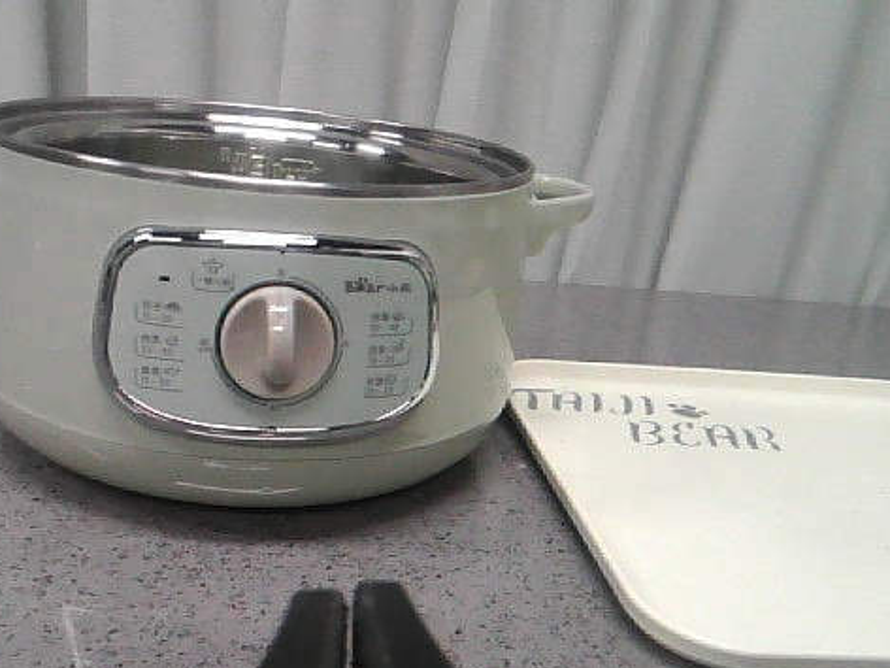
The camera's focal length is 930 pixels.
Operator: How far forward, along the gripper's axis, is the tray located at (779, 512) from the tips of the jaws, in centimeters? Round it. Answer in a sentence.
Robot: The forward distance from the fingertips along the tool axis to the tray located at (779, 512) is 26 cm.
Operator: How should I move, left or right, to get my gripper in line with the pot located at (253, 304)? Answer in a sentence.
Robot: The pot located at (253, 304) lies to the gripper's left.
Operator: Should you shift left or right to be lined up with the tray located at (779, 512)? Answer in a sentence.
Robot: For alignment with the tray located at (779, 512), the direction of travel is right.
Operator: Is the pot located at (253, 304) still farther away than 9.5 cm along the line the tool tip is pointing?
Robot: Yes
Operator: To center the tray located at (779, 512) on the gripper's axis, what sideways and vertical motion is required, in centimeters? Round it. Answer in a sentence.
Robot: The sideways and vertical offset from the gripper's axis to the tray located at (779, 512) is 20 cm right and 12 cm down.
